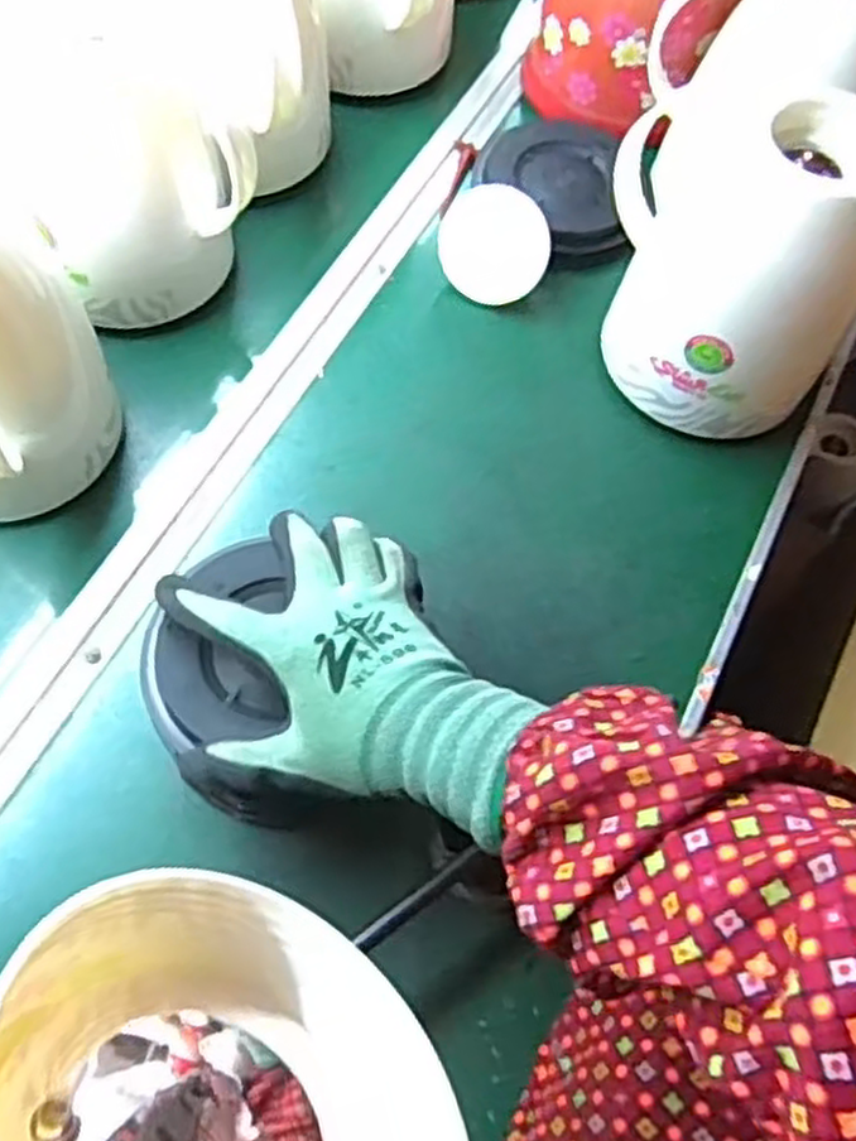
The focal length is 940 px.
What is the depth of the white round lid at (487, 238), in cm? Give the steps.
Edge pixels: (493, 183), (493, 308)
Actual size ≈ 9.7 cm
Size in the image = 308 - 183 = 125 px
Distance = focal length · actual size / size in the image = 940 · 9.7 / 125 = 72.9 cm
